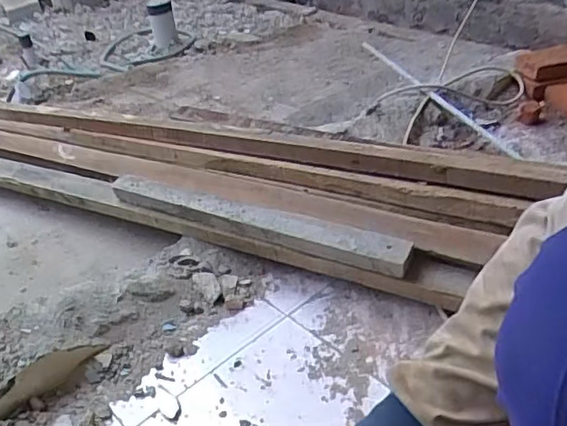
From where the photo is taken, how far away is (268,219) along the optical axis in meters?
0.955

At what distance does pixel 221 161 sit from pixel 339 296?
353mm

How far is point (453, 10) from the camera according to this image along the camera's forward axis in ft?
8.916

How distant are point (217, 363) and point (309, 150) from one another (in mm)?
408

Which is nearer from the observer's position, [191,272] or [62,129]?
[191,272]

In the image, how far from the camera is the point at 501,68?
4.770 ft

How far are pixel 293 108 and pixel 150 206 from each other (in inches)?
26.63

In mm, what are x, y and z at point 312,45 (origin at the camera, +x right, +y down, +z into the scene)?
(101, -593, 2063)

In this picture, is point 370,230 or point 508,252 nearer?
point 508,252

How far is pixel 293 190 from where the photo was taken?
3.316ft

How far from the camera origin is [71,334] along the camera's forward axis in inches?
33.22

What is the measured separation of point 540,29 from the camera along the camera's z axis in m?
2.499

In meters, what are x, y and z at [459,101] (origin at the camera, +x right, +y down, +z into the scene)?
(0.415, -0.261, 1.376)

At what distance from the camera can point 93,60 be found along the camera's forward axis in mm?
2600

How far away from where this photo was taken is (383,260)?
0.857 meters

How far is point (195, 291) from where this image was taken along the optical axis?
3.166ft

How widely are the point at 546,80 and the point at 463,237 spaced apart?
0.721 meters

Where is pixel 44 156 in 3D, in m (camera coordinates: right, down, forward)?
(-0.528, -0.125, 1.255)

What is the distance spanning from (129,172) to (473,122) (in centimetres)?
77.3

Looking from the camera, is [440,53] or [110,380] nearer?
[110,380]

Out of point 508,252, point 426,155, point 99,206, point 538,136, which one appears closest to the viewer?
point 508,252

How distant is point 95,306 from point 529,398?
75.9 centimetres

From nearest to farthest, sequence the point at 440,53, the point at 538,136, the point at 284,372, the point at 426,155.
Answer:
the point at 284,372 < the point at 426,155 < the point at 538,136 < the point at 440,53
